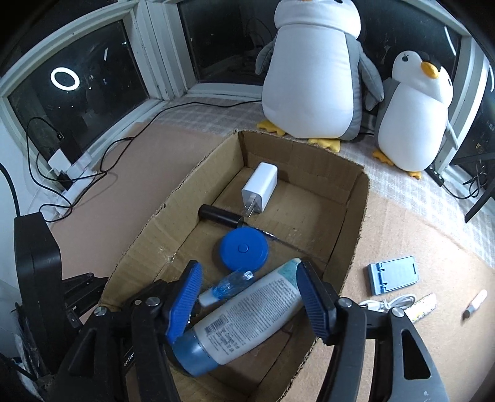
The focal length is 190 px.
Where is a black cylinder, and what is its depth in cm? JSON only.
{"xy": [218, 215], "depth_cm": 21.3}
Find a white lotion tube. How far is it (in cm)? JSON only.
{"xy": [247, 322], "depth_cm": 13.6}
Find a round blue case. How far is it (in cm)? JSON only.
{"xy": [244, 249], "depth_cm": 18.9}
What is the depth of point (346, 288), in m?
0.172
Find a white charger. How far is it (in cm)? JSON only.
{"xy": [260, 189], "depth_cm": 19.6}
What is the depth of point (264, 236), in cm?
20.8
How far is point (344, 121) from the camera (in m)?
0.239
